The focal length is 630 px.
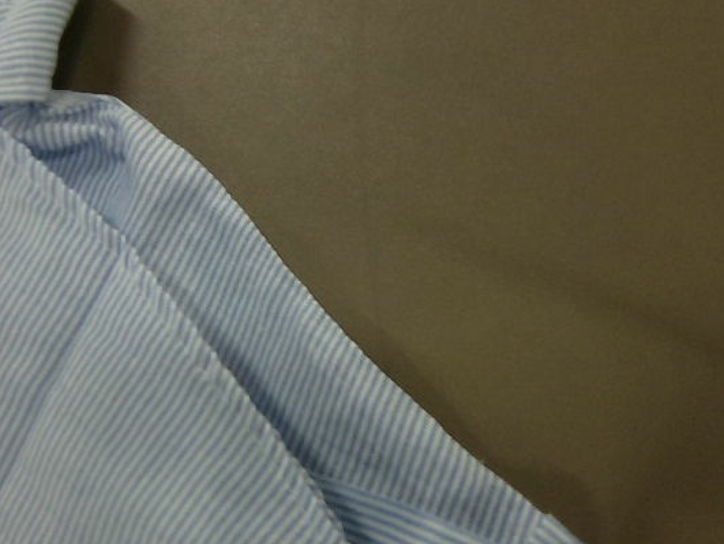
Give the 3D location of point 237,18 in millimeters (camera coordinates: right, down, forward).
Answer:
(-37, -75, 186)

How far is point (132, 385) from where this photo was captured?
16.4cm

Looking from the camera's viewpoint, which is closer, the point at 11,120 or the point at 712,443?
the point at 712,443

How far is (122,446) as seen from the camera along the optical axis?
163 mm

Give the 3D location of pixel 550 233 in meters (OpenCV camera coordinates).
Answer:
(0.047, -0.010, 0.158)

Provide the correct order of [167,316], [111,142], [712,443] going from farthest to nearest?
1. [111,142]
2. [167,316]
3. [712,443]

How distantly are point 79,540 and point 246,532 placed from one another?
1.93 inches

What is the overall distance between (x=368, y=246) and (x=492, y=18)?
0.227 feet

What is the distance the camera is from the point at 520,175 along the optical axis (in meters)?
0.16

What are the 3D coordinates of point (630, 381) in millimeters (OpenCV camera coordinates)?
(64, 26, 150)

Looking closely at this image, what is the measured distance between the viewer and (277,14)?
184mm

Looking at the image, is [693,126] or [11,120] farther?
[11,120]

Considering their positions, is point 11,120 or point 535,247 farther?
point 11,120

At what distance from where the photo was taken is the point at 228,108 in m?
0.18

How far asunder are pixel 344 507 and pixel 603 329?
7.6 centimetres

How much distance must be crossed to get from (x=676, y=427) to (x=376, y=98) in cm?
11.1

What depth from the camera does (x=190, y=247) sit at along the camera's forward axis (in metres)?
0.18

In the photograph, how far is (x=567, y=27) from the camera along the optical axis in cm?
16.4

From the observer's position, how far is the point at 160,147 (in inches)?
7.16

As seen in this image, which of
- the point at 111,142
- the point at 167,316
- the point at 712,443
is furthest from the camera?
the point at 111,142

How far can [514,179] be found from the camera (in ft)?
0.53

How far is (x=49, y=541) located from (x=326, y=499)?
7.7 cm
